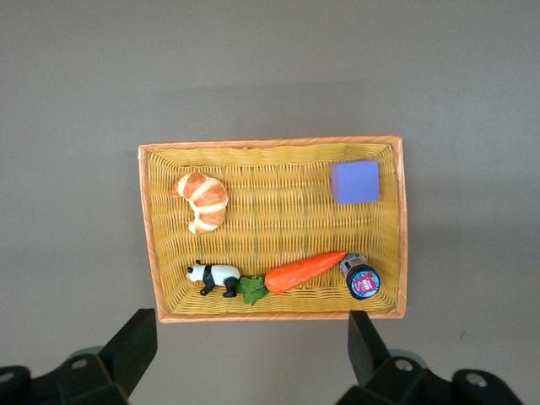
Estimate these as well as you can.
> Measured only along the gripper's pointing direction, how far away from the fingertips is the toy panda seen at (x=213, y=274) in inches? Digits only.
14.7
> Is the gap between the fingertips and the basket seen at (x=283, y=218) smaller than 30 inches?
Yes
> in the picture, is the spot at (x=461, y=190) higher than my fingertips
Yes
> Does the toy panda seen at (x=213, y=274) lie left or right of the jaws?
left
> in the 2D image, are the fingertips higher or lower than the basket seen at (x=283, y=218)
Lower
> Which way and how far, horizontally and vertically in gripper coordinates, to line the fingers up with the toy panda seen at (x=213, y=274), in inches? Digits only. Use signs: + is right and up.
[-3.5, -3.3]
